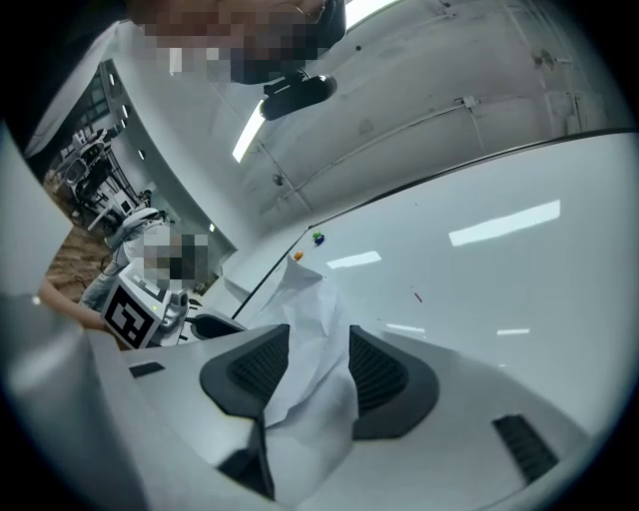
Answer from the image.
So how far away from us is the spot at [381, 245] in this picture? Reply in plain English.
Depth: 20.2 cm.
depth from camera for the spot at [408, 167]
Reply in plain English.
119.5 cm, roughly.
distance from the spot at [408, 167] to the spot at [443, 342]? Reply in plain English.
Straight line: 162.4 cm.
Guess how far the spot at [302, 163] is from the lens. Reply in plain English.
Roughly 191.9 cm.
Give me the range from the camera to the spot at [423, 148]. Reply in plain English.
Its depth is about 99.5 cm.
Along the viewing direction, how far away is the spot at [219, 223]? Reply in plain English.
Somewhere near 285.0 cm.
How far does the camera sit from the spot at [399, 134]? Reply in plain English.
About 102.8 cm.
How far does the spot at [399, 134] sit from the spot at [381, 245]? Reply in plain English.
I get 147.4 cm.
